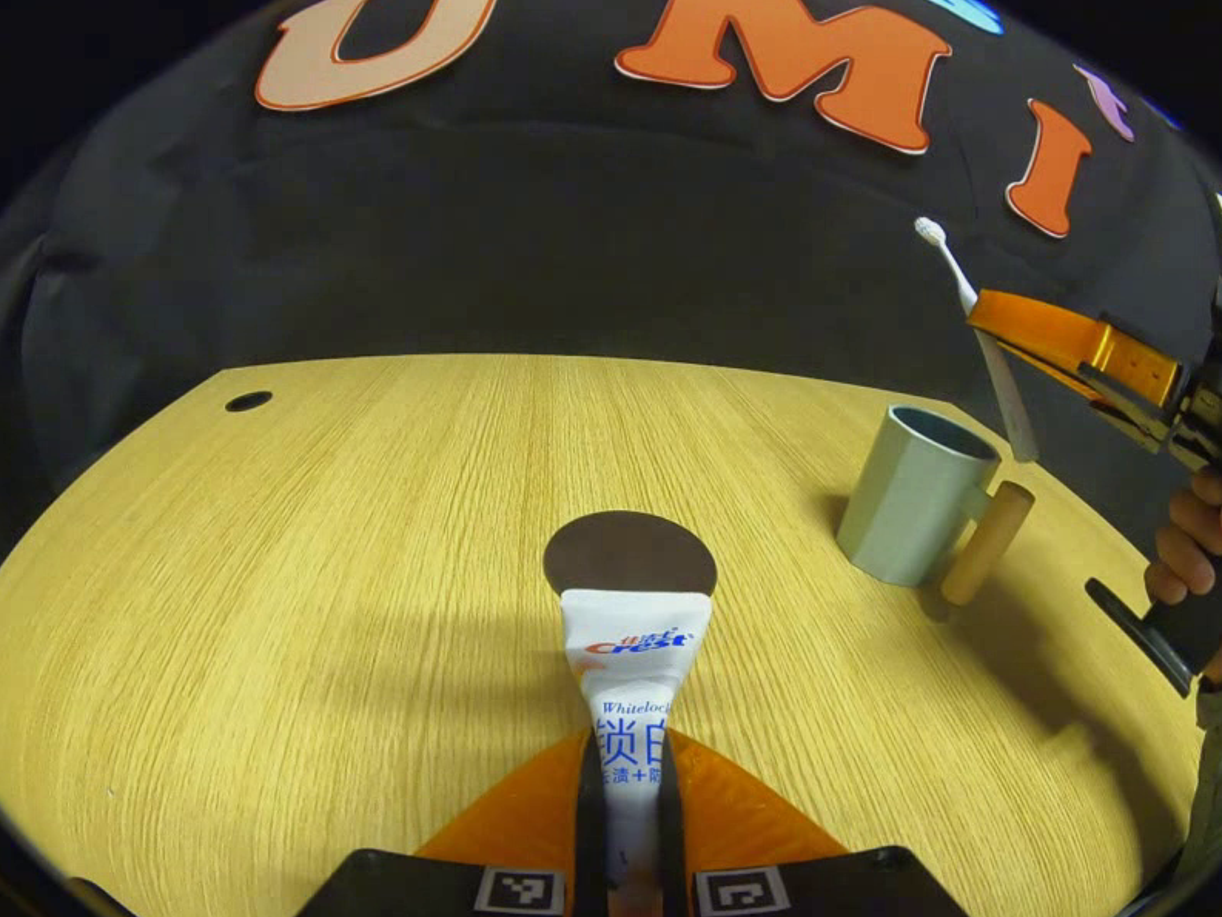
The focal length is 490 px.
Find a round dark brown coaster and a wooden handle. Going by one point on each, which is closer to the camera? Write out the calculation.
Round dark brown coaster: at (627, 549), depth ≈ 27.4 cm
Wooden handle: at (990, 543), depth ≈ 21.4 cm
Comparison: 21.4 < 27.4
Closer: wooden handle
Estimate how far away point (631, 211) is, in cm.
45.4
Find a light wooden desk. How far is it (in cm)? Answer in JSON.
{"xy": [288, 606], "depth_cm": 20.5}
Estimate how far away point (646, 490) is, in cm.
32.9
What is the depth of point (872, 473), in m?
0.263
